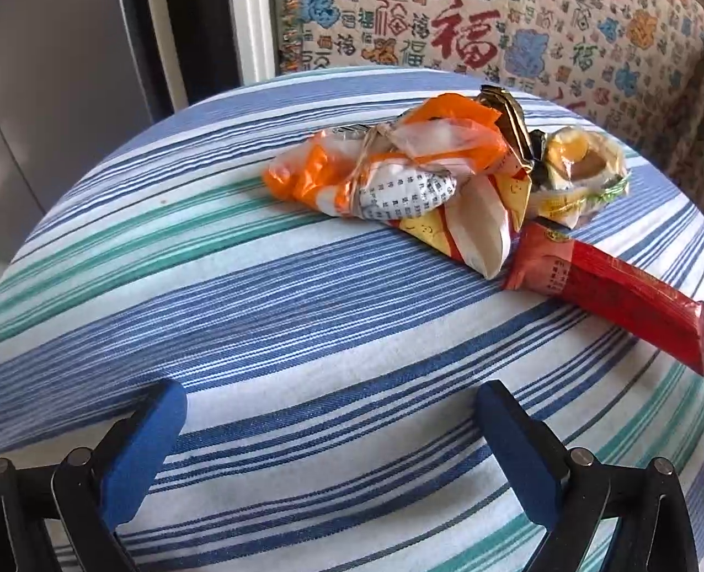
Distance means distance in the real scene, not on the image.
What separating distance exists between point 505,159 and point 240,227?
0.422ft

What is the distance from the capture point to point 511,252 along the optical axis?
152 mm

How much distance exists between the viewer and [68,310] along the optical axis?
124 millimetres

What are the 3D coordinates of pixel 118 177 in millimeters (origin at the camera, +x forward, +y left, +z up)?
(186, 159, 75)

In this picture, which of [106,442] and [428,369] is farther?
[428,369]

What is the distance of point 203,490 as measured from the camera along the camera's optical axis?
90 millimetres

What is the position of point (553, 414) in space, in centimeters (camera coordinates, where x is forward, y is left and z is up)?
(11.2, -8.0, -5.0)

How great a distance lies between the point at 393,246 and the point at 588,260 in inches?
3.61

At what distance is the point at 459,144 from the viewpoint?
122 millimetres

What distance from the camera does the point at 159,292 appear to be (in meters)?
0.135

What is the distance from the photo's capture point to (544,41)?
1.340 ft

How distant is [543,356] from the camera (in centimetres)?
12.7

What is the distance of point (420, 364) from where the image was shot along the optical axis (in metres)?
0.123

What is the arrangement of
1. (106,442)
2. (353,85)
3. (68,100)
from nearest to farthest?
(106,442)
(353,85)
(68,100)

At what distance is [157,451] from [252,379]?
0.144ft

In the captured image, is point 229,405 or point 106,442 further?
point 229,405

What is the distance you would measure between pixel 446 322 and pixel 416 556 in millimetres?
90

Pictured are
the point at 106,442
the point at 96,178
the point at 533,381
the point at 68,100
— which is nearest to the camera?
the point at 106,442

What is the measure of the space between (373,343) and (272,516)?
0.072 meters

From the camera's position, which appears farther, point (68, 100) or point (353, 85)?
point (68, 100)

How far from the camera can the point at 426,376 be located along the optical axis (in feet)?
0.395

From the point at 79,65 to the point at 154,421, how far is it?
2.008 feet

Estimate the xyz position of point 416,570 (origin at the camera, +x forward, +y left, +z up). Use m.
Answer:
(0.079, -0.022, -0.090)
